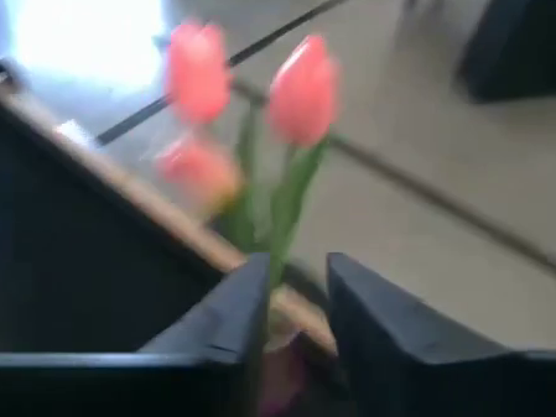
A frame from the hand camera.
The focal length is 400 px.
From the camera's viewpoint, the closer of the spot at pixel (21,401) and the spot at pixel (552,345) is the spot at pixel (21,401).
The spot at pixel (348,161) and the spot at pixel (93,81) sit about 4.4 ft from each other.
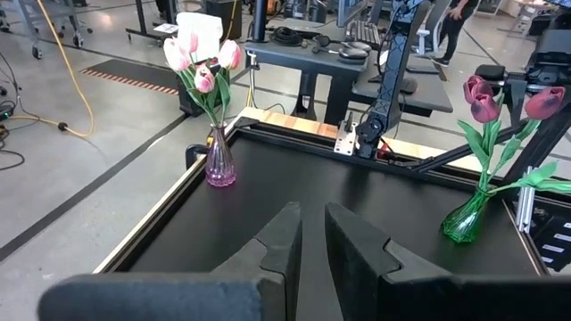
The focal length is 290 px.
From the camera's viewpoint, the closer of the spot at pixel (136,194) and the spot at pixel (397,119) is the spot at pixel (397,119).
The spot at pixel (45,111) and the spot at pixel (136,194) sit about 4.7 ft from each other.
